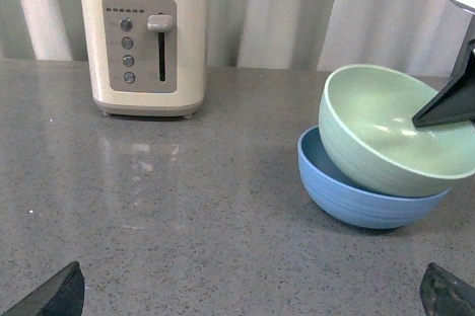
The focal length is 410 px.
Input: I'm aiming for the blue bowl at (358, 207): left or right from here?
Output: right
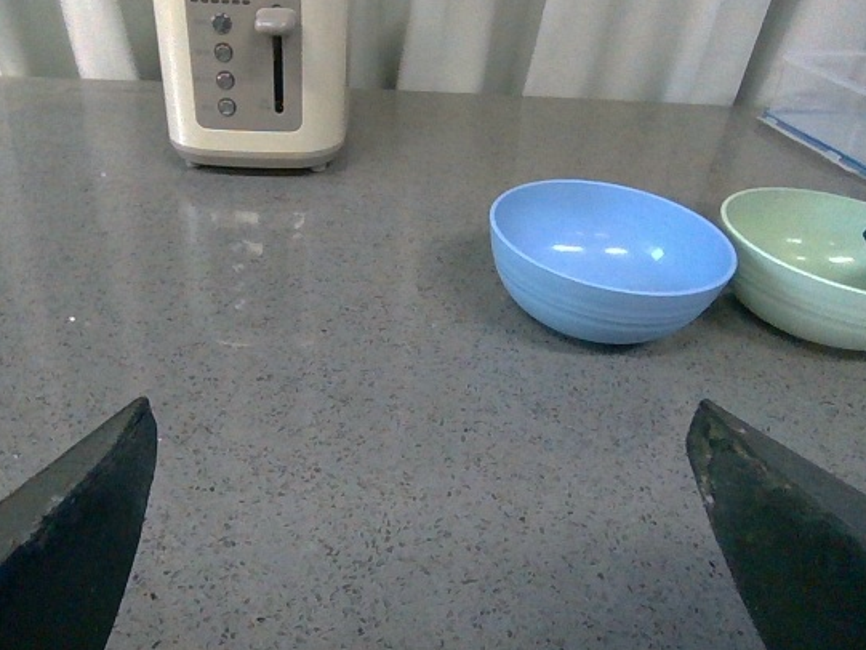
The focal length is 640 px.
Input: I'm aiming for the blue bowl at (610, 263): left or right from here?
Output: right
